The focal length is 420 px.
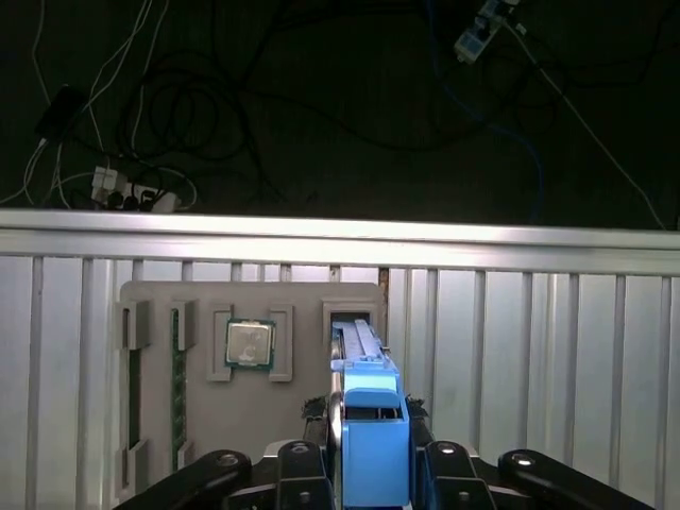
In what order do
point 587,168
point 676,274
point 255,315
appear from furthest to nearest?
point 587,168 > point 676,274 > point 255,315

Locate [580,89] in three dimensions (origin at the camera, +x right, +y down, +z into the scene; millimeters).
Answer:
(678, -480, 1171)

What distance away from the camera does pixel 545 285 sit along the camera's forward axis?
13.55 inches

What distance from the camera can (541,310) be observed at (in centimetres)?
34.4

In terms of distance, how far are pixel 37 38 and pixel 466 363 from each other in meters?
1.425

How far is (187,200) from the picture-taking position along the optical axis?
114.6 centimetres

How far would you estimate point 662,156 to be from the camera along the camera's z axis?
1.184 meters

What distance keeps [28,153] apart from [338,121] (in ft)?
2.826

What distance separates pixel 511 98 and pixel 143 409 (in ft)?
3.915

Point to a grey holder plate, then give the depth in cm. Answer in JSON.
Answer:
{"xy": [309, 292], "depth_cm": 33.1}

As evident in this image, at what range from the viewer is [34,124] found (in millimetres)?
1149

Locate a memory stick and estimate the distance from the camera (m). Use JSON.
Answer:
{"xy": [177, 396], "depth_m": 0.311}

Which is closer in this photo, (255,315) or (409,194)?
(255,315)

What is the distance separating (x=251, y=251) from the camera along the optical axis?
0.337 m

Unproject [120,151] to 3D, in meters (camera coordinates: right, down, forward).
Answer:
(-0.602, -0.298, 1.145)

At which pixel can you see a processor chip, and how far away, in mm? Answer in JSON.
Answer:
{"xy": [252, 344], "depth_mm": 317}

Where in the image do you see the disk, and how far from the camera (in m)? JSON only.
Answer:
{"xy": [374, 447], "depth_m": 0.128}

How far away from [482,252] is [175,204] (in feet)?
3.243

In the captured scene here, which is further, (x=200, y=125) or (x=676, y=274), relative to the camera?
(x=200, y=125)

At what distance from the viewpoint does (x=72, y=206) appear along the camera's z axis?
1.136 m

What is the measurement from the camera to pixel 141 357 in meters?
0.325
